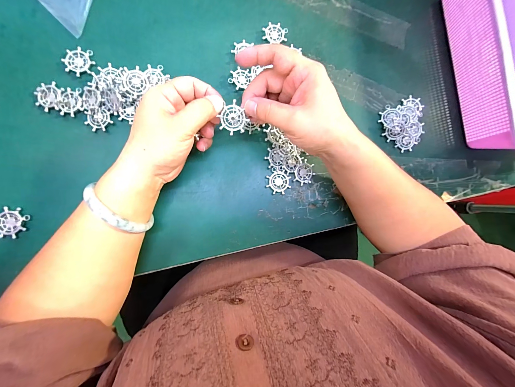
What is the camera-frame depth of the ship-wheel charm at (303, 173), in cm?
29.0
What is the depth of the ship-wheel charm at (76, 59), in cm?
25.9
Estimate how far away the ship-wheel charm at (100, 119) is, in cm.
25.8
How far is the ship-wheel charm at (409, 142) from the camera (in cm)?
31.4
